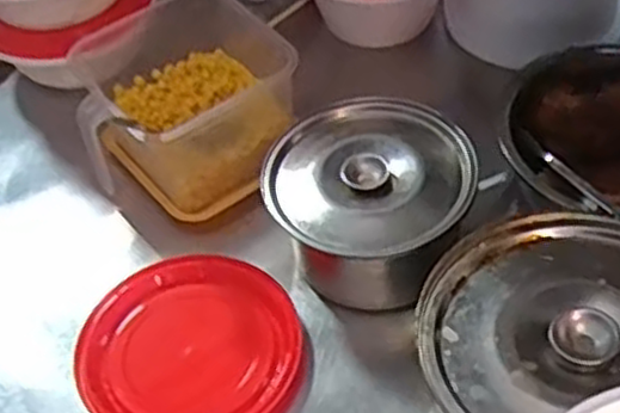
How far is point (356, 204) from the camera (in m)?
0.610
